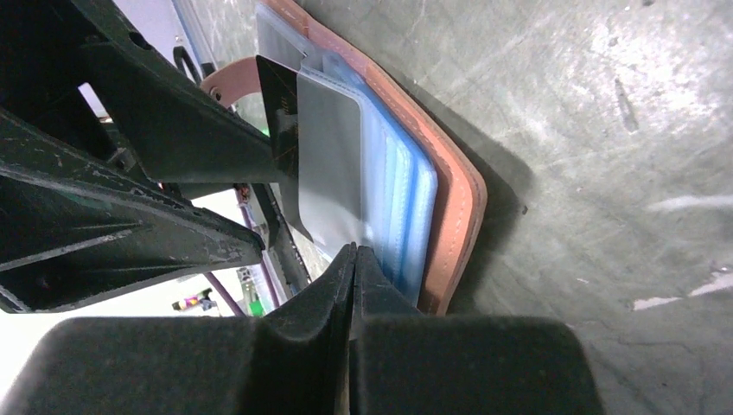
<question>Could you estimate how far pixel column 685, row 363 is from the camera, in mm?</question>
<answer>Maybe 61 millimetres.</answer>
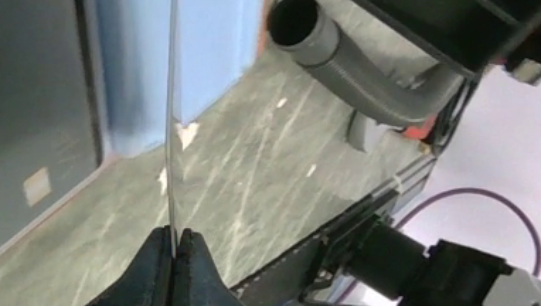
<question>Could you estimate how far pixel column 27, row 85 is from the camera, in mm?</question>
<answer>Maybe 149 millimetres.</answer>
